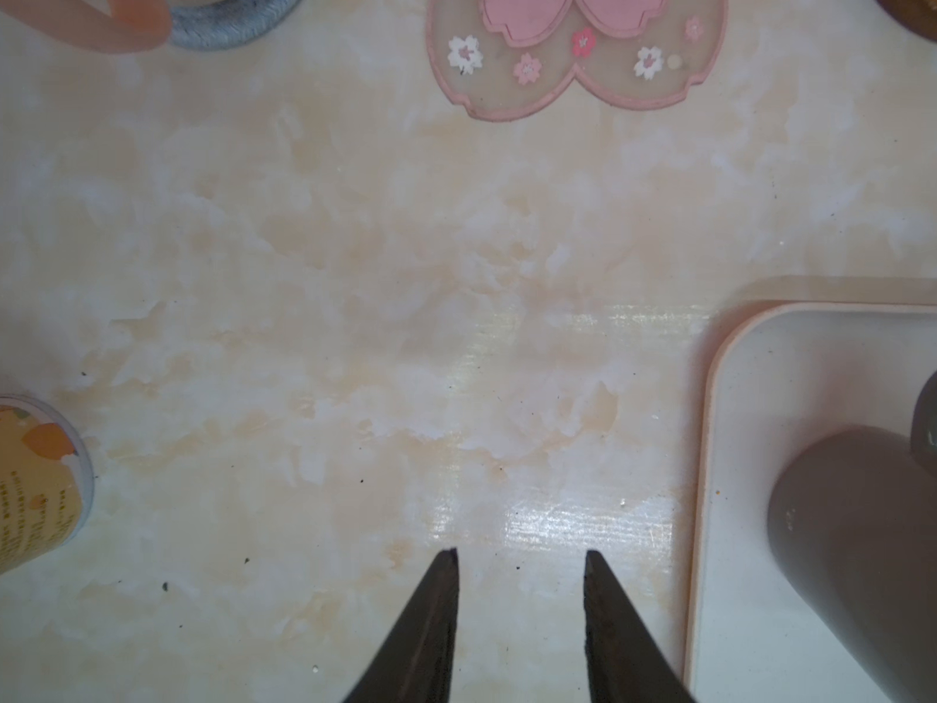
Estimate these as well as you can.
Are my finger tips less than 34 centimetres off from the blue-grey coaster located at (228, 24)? yes
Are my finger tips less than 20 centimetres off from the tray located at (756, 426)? yes
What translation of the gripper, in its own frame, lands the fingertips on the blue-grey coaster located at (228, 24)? 12.0 centimetres to the left, then 12.5 centimetres up, then 13.7 centimetres forward
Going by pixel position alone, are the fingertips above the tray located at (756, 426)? no
